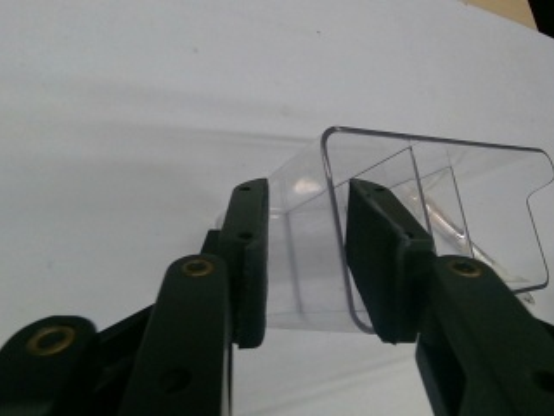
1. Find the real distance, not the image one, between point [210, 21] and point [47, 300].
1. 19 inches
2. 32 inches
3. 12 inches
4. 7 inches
4
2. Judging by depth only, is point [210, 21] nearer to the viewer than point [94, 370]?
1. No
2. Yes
1
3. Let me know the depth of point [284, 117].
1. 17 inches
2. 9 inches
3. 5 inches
2
